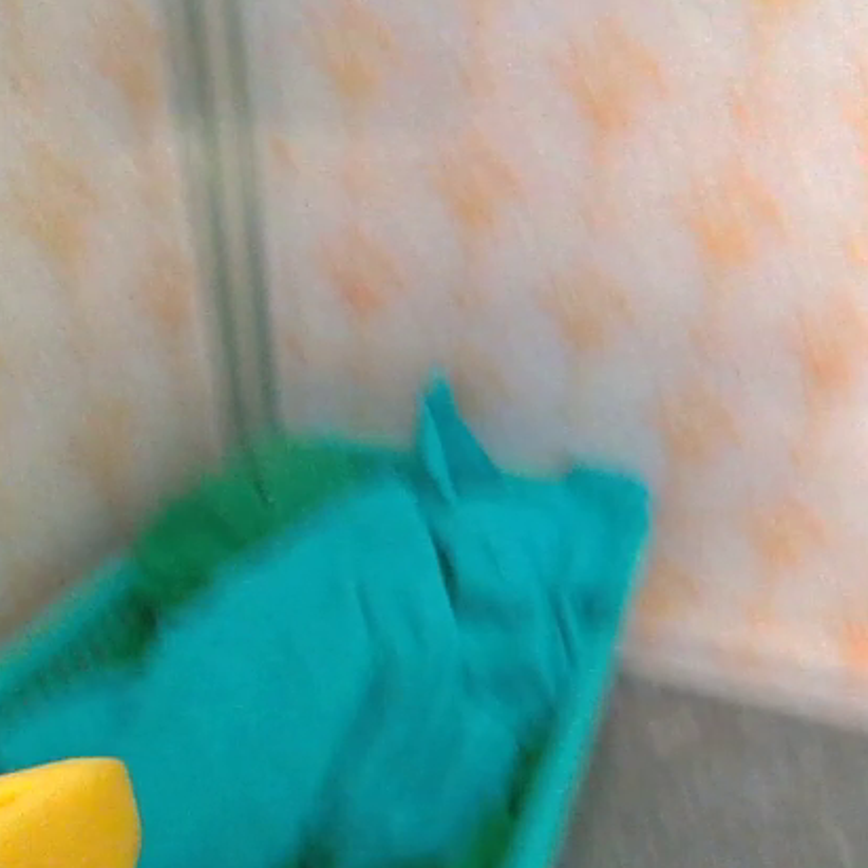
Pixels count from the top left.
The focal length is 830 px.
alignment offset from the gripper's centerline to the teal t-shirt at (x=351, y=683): left: 8 cm; down: 16 cm
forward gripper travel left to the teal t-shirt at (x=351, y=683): 20 cm
